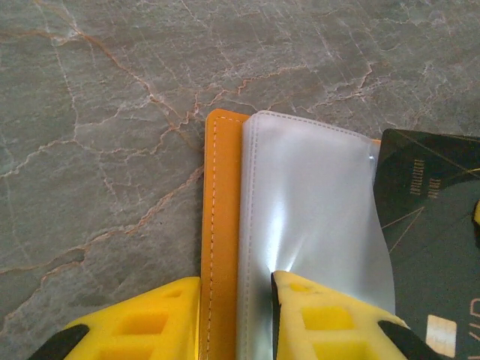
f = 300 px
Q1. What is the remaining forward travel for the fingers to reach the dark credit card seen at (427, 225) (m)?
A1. ~0.022 metres

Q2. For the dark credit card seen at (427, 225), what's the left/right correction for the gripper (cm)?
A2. 6.9 centimetres right

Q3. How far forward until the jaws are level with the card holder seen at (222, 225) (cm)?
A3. ~1.4 centimetres

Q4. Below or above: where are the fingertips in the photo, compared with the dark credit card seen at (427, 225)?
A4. below

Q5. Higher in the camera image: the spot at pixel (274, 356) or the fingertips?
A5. the fingertips

